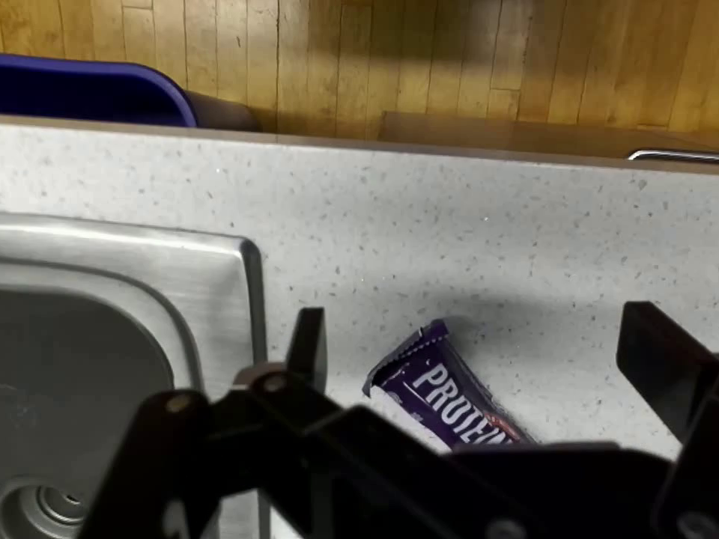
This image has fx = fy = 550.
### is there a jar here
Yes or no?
no

### Please determine whether the speckled off-white counter near x=484, y=218 is closer to the camera than the spot at x=569, y=27. Yes or no? Not visible? Then just say "null".
yes

